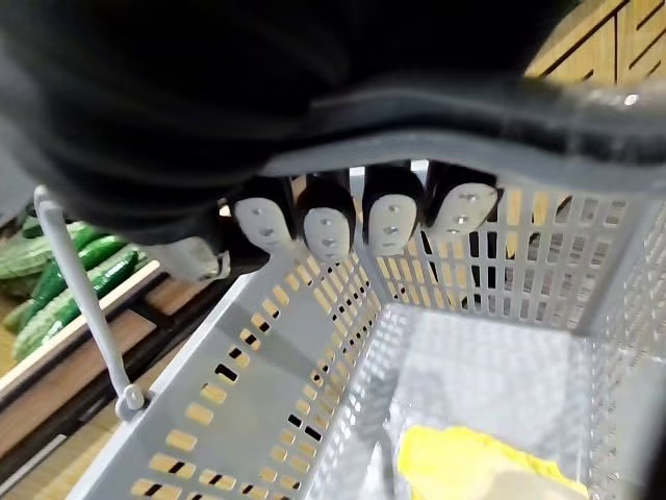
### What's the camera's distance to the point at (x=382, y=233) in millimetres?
97 mm.

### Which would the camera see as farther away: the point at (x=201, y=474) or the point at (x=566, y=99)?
The point at (x=201, y=474).

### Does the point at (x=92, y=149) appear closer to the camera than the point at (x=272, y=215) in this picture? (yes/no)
Yes.

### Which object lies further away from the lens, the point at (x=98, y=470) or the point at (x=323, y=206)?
The point at (x=98, y=470).

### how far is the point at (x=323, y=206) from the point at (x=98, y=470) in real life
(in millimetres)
183 mm.

